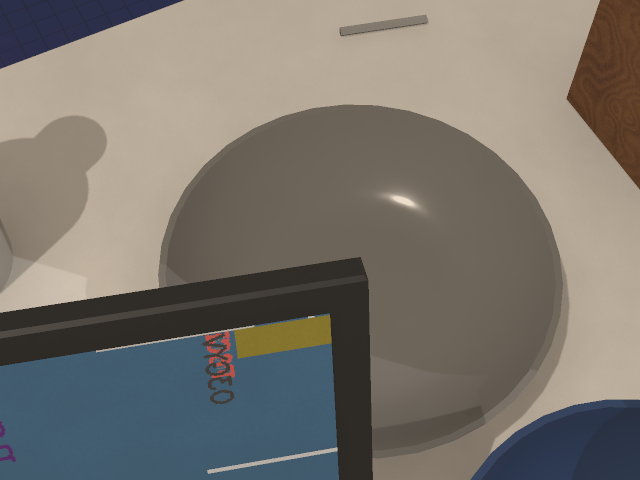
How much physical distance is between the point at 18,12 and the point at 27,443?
1499mm

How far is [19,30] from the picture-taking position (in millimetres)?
1624

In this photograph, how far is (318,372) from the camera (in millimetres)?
252

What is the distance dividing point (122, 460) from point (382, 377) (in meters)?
0.209

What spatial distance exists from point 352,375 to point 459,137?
0.812 ft

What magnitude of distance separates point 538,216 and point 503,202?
0.020 metres

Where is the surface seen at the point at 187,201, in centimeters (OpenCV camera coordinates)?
(-5.7, -1.6, 46.4)

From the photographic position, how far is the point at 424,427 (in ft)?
1.398

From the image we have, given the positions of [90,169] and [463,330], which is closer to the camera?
[463,330]

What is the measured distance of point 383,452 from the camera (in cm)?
40.7

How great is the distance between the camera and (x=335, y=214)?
0.496 m

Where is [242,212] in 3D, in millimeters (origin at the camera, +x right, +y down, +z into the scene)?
(-35, -12, 483)

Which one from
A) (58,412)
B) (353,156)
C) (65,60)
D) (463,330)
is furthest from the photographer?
(65,60)

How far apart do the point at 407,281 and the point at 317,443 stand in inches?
8.52

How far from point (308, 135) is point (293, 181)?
0.072ft

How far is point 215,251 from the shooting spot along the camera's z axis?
1.548 ft

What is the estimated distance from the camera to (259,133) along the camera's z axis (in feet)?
1.584

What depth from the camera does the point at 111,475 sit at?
0.261m

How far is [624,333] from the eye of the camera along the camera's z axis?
472 millimetres

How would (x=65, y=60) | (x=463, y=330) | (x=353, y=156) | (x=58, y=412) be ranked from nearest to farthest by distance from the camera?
(x=58, y=412) → (x=463, y=330) → (x=353, y=156) → (x=65, y=60)

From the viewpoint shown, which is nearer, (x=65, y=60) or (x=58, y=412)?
(x=58, y=412)

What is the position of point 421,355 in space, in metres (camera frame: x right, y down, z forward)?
(0.043, 0.049, 0.460)

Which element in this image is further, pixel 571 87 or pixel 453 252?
pixel 571 87
